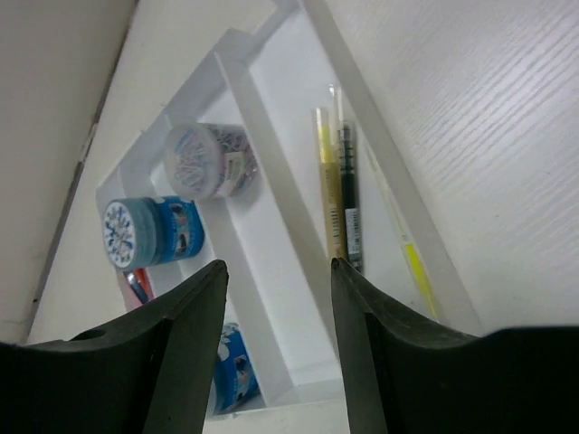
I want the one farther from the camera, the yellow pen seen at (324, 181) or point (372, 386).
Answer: The yellow pen seen at (324, 181).
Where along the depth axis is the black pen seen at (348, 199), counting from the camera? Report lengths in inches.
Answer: Approx. 9.4 in.
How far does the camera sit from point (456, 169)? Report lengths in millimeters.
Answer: Approx. 198 mm.
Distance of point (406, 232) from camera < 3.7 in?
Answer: Nope.
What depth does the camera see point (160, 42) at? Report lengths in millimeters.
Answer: Approx. 384 mm.
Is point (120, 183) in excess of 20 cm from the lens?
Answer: Yep.
